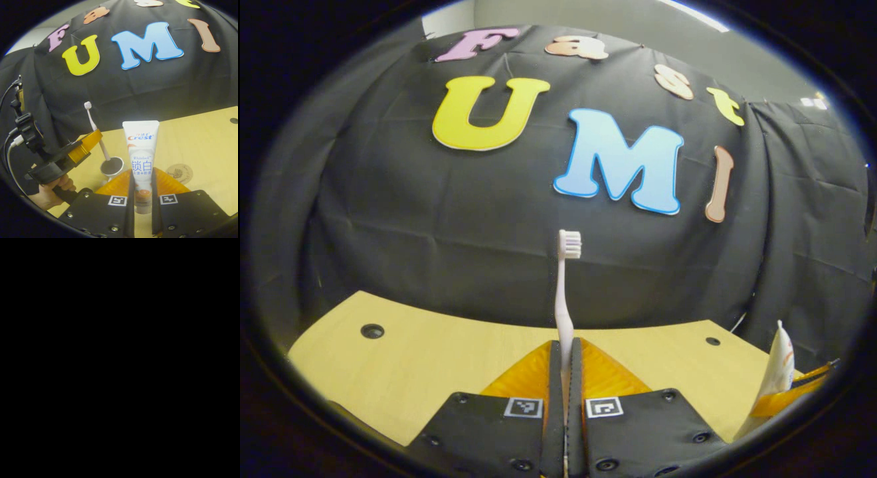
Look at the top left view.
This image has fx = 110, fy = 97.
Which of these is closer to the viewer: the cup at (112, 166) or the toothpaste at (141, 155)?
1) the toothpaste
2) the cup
1) the toothpaste
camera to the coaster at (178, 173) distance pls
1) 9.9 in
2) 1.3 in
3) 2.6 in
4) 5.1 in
1) 9.9 in
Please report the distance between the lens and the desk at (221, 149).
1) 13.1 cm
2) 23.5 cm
2) 23.5 cm
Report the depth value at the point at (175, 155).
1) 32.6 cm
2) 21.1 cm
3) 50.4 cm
1) 32.6 cm
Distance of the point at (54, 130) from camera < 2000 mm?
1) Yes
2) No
1) Yes
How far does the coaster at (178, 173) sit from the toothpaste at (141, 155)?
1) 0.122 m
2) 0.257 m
2) 0.257 m
